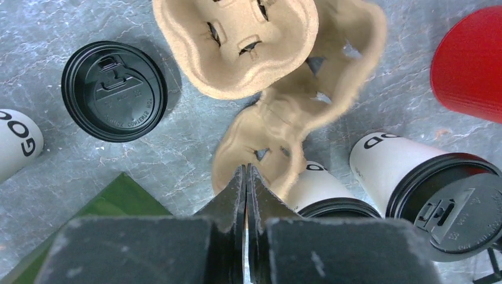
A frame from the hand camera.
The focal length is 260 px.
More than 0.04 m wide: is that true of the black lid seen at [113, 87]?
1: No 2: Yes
2: Yes
